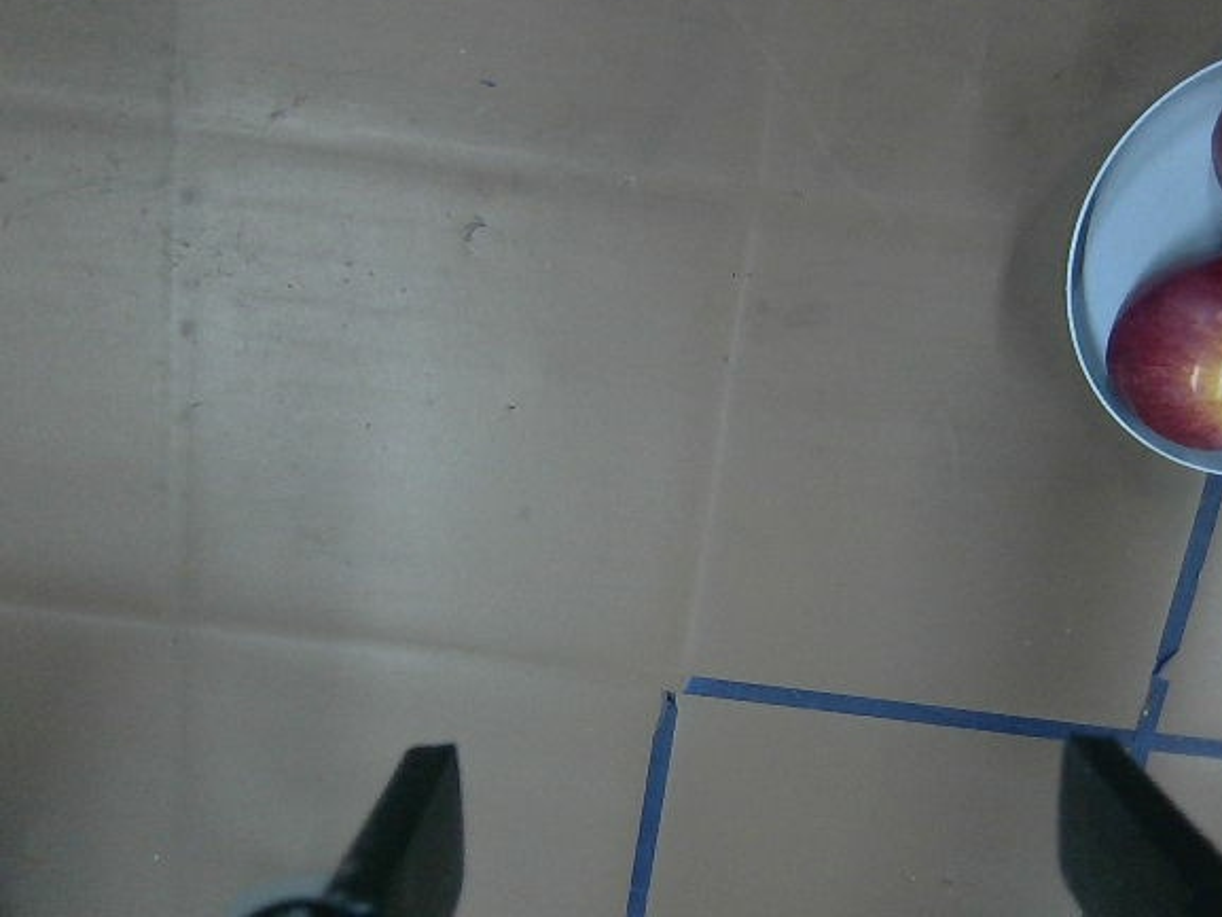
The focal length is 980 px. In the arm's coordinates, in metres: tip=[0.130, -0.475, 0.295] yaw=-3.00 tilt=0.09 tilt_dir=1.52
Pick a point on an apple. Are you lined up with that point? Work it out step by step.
Apple: at (1212, 365)
Spot straight below the gripper: (721, 419)
Gap right in the image ≈ 0.186 m
Gap up in the image ≈ 0.033 m
Image right, in the arm's axes = (cos(yaw), sin(yaw)) = (cos(-3.00), sin(-3.00)) = (-0.990, -0.141)
Image up, in the arm's axes = (-sin(yaw), cos(yaw)) = (0.141, -0.990)
Move = gap right * image right + gap up * image up = 0.186 * (-0.990, -0.141) + 0.033 * (0.141, -0.990) = (-0.179, -0.059) m
New position = tip + move = (0.130, -0.475) + (-0.179, -0.059) = (-0.049, -0.534) m
Length of the move = sqrt((-0.179)^2 + (-0.059)^2) = 0.188 m
Lined up (within 0.02 m)? 0.188 >= 0.02, so no
